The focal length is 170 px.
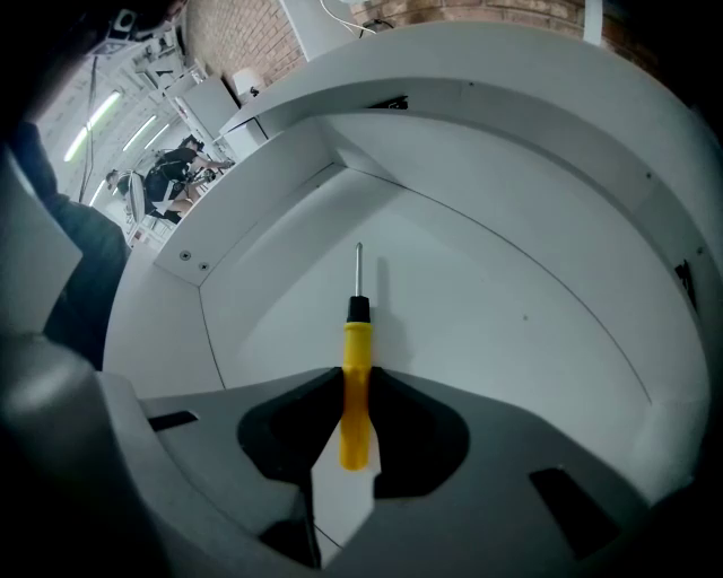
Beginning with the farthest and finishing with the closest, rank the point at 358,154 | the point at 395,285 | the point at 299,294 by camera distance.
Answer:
the point at 358,154 → the point at 299,294 → the point at 395,285

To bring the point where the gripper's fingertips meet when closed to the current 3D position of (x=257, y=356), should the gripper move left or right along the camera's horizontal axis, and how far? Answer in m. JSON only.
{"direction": "left", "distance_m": 0.091}

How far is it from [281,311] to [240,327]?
5.8 centimetres

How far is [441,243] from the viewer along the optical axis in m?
0.132

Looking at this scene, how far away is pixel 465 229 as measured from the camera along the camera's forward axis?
13.0 centimetres

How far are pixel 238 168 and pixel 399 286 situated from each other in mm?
230

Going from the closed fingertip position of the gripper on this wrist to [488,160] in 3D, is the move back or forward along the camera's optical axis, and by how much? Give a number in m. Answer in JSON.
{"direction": "back", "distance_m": 0.026}

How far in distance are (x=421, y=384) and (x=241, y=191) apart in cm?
27.3

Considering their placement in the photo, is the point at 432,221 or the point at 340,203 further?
the point at 340,203

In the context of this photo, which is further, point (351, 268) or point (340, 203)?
point (340, 203)

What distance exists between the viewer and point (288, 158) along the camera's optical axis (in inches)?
7.42

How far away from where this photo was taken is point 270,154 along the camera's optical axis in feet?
0.553

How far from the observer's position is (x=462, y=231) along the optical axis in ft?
0.428

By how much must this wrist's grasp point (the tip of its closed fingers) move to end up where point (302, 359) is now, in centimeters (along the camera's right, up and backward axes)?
(-4.1, -0.4, -1.9)

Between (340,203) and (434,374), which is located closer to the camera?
(434,374)

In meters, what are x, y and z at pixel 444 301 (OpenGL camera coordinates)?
(0.058, -0.010, -0.114)

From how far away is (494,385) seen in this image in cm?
8.4

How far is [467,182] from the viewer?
107mm

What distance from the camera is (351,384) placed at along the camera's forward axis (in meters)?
0.102

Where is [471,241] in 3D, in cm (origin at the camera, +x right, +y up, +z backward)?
(9.1, 3.9, -12.5)

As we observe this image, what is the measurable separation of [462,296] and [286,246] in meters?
0.180

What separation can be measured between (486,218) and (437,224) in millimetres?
42

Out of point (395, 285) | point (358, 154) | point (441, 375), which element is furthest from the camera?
point (358, 154)

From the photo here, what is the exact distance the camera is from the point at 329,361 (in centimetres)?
12.0

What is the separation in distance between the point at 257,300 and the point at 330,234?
0.104 m

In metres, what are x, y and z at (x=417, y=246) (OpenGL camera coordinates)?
(0.046, 0.035, -0.137)

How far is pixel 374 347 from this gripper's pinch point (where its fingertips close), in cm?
2.1
